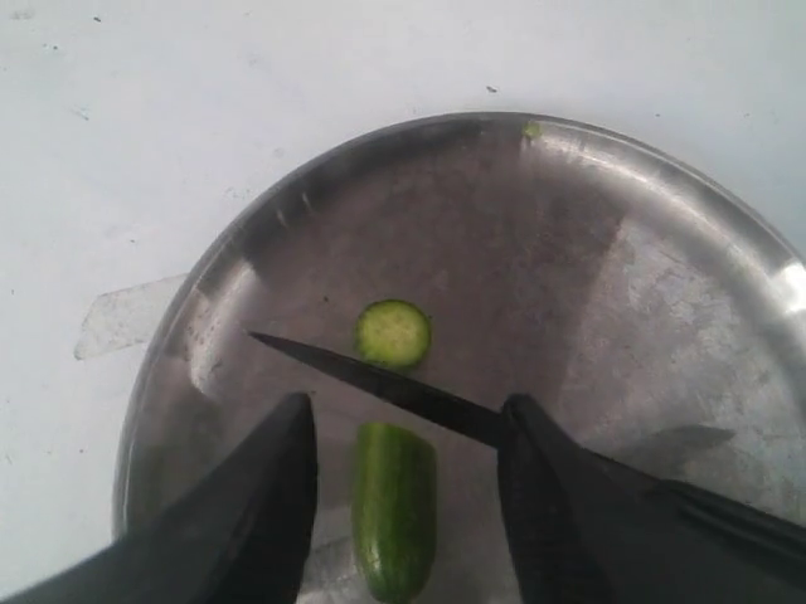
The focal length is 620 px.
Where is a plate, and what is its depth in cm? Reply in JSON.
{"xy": [680, 291], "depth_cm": 24.0}
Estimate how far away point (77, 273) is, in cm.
20.6
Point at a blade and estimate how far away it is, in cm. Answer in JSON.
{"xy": [378, 381], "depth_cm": 20.6}
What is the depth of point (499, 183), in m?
0.243
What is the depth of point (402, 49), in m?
0.267
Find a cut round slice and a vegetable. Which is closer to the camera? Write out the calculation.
Cut round slice: pixel (394, 331), depth ≈ 19.9 cm
Vegetable: pixel (394, 503), depth ≈ 17.0 cm
Depths: 17.0 < 19.9
Closer: vegetable
